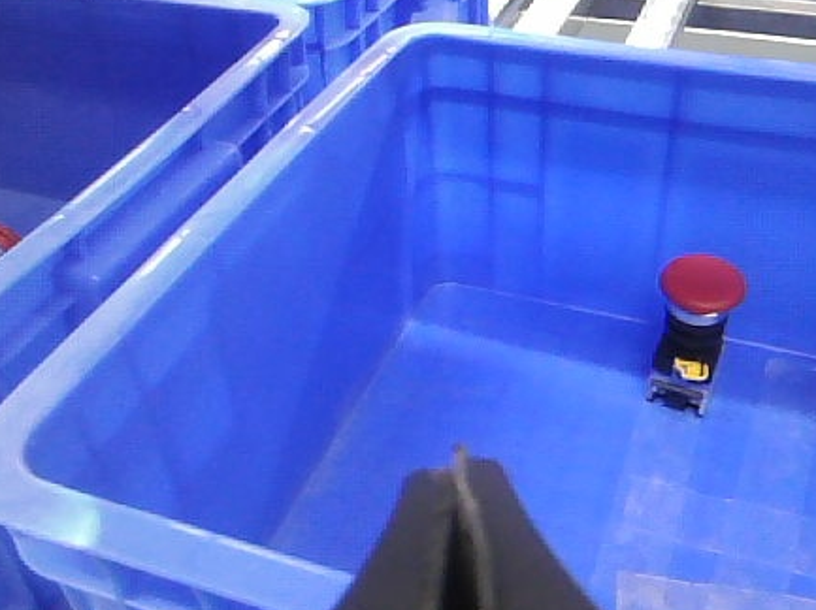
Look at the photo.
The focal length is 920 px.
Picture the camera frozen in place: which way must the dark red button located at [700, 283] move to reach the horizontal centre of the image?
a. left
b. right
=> a
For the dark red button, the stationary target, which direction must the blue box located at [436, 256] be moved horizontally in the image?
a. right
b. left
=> a
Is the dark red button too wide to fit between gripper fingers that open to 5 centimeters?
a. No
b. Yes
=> a
